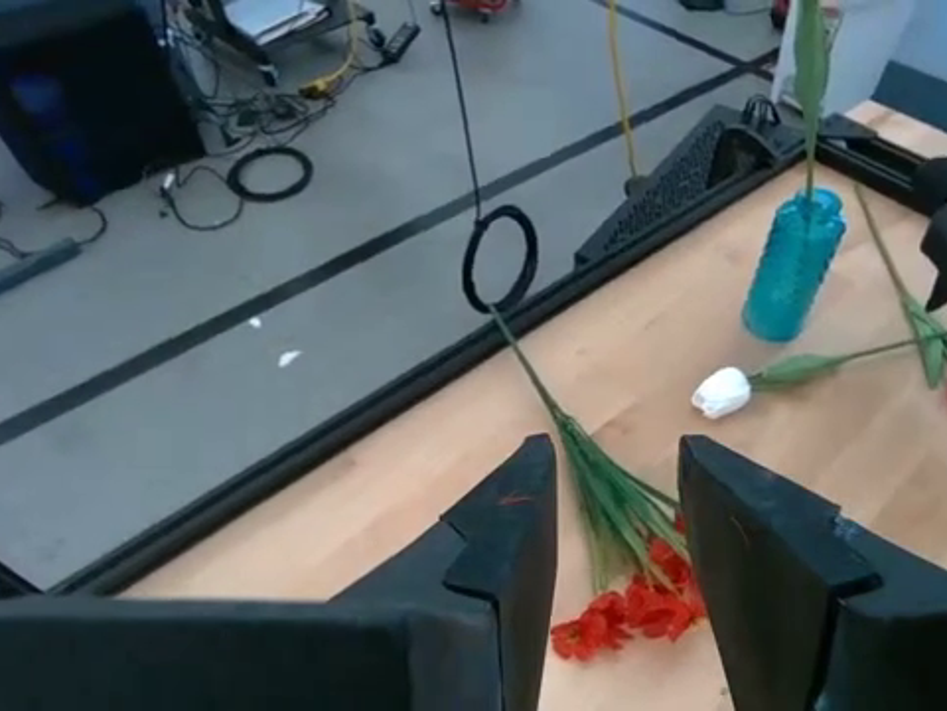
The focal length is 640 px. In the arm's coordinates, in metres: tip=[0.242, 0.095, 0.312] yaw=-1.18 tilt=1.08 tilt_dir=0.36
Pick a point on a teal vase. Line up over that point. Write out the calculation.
Teal vase: at (807, 230)
Spot straight below the gripper: below the image
Error right in the image ≈ 0.198 m
Error up in the image ≈ 0.351 m
Image right, in the arm's axes = (cos(yaw), sin(yaw)) = (cos(-1.18), sin(-1.18)) = (0.381, -0.925)
Image up, in the arm's axes = (-sin(yaw), cos(yaw)) = (0.925, 0.381)
Move = error right · image right + error up · image up = 0.198 · (0.381, -0.925) + 0.351 · (0.925, 0.381) = (0.400, -0.049) m
New position = tip + move = (0.242, 0.095) + (0.400, -0.049) = (0.642, 0.046) m
Distance to move = √(0.400² + (-0.049)²) = 0.403 m
Lined up before the move (within 0.02 m)? 0.403 ≥ 0.02, so no
